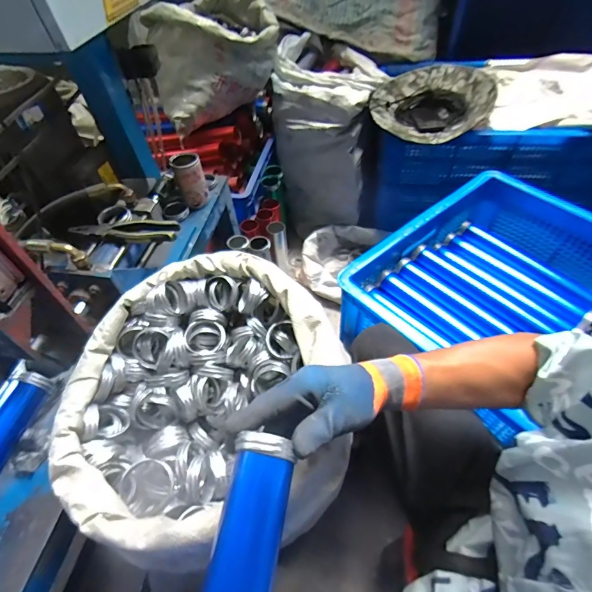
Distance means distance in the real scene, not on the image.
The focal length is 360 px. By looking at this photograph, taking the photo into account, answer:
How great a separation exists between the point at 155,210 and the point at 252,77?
547 mm

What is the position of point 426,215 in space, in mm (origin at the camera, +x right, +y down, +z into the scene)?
(288, -179, 791)

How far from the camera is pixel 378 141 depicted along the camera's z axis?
1049 mm

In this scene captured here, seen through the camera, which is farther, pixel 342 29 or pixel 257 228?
pixel 342 29

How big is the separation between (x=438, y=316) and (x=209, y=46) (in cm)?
87.3

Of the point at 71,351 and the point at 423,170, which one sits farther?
the point at 423,170

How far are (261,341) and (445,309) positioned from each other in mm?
409

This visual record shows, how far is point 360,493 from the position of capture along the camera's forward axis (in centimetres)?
75.8

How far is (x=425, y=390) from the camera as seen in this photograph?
372 millimetres

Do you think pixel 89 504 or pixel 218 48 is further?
pixel 218 48

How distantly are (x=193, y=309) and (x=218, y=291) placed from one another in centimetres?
5.5

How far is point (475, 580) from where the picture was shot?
1.309 ft

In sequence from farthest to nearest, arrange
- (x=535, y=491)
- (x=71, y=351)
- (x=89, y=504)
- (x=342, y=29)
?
(x=342, y=29), (x=71, y=351), (x=89, y=504), (x=535, y=491)

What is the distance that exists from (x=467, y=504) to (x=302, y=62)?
139.8 cm

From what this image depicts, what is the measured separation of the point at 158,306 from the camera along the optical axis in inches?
20.41

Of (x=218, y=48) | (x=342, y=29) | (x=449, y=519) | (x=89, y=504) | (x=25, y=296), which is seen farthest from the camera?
(x=342, y=29)

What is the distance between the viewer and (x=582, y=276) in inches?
30.98

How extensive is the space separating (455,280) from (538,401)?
435 mm

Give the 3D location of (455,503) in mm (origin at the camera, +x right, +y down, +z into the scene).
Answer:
(218, 283, 487)

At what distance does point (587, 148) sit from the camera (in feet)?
3.087

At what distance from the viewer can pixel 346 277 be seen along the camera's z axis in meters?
0.688

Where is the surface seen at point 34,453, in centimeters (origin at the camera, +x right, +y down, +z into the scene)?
(-35.8, 21.5, 48.7)

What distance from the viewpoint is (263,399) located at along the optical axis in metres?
0.326
